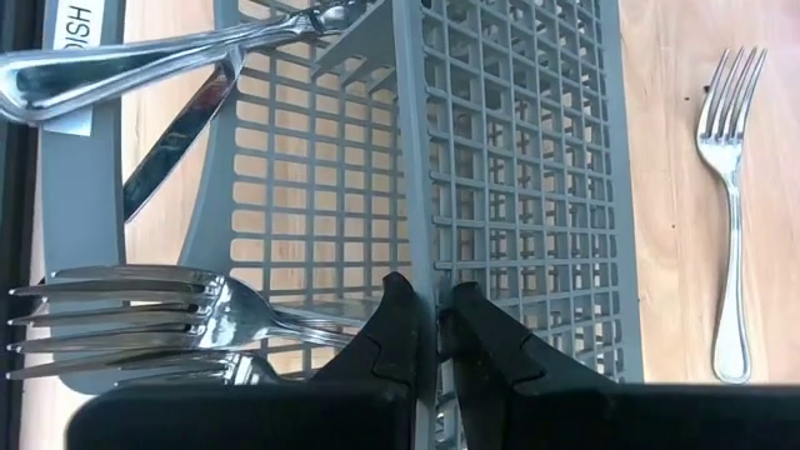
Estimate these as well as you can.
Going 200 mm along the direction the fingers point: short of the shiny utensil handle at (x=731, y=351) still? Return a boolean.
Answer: false
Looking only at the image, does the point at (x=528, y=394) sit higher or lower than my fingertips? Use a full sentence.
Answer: The point at (x=528, y=394) is lower in the image.
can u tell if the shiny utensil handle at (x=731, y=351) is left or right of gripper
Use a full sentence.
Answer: The side of the gripper that the shiny utensil handle at (x=731, y=351) is on is the right.
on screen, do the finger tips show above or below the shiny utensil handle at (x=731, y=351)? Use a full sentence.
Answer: In the frame, the finger tips are above the shiny utensil handle at (x=731, y=351).
